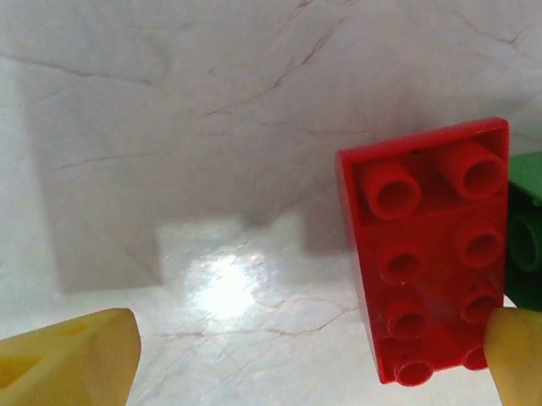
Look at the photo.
If the robot grabbed at the view's centre and missed the red lego near <430, 247>, which way should the next attempt move, left or right? Answer: right
With pixel x increasing to the right, is the red lego near <430, 247>'s x-coordinate minus the image centre's x positive or negative? Answer: positive
